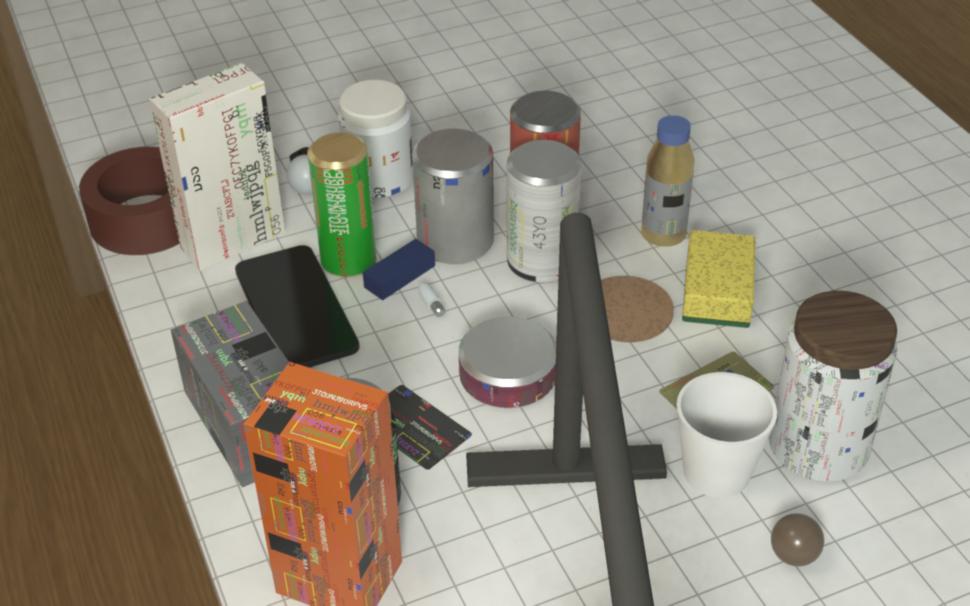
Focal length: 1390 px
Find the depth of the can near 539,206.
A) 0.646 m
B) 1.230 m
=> B
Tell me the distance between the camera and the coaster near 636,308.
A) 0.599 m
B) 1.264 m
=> B
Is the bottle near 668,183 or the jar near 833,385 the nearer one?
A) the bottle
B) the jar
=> B
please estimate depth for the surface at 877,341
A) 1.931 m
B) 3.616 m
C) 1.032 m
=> C
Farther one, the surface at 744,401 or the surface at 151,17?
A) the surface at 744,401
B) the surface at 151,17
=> B
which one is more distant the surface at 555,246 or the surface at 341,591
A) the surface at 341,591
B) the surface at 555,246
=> B
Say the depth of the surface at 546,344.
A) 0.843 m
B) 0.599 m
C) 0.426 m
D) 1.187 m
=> D
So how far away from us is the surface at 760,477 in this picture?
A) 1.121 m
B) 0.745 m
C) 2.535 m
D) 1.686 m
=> A
